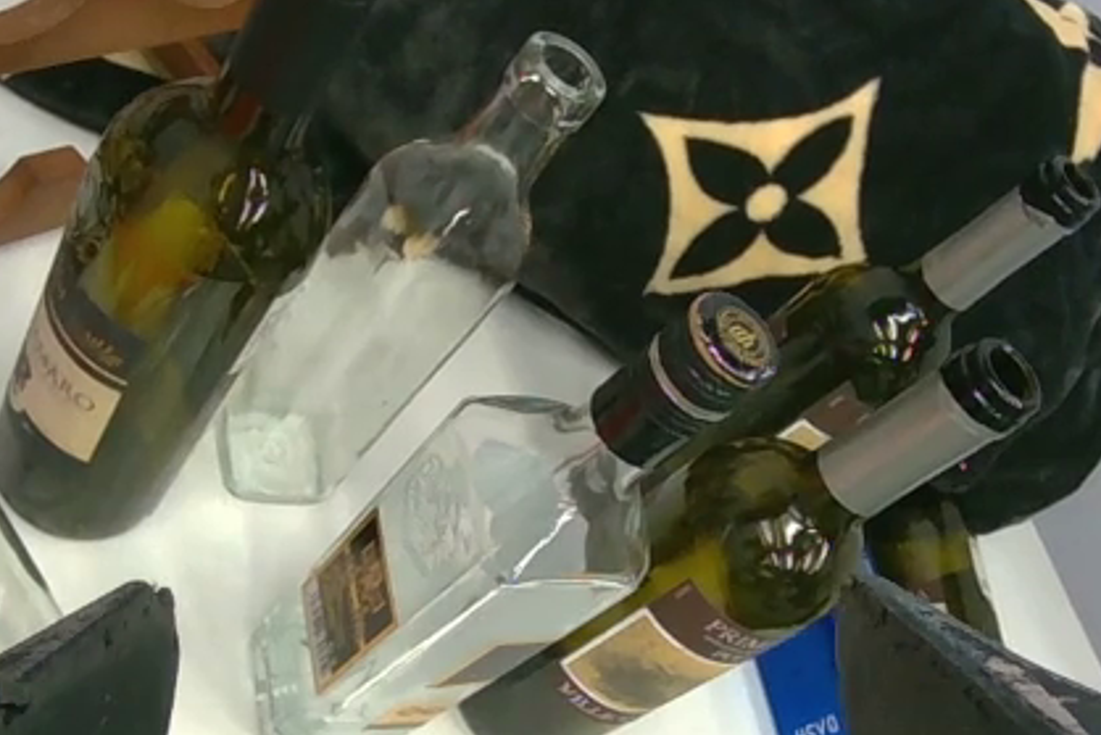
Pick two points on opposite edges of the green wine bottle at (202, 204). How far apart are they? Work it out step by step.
Physical size ≈ 6.7 cm
Edges: (102, 142), (300, 266)
Apparent size = √((300 − 102)² + (266 − 142)²) = 234 px
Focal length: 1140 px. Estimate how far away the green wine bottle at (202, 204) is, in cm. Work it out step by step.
Distance from the camera = focal length × physical size ÷ apparent size = 1140 × 6.7 ÷ 234 = 32.6 cm
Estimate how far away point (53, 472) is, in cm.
42.6
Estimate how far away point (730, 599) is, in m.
0.40
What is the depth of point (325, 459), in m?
0.52
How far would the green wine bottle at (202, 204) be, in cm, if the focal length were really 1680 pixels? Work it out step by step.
Distance from the camera = focal length × physical size ÷ apparent size = 1680 × 6.7 ÷ 234 = 48.1 cm
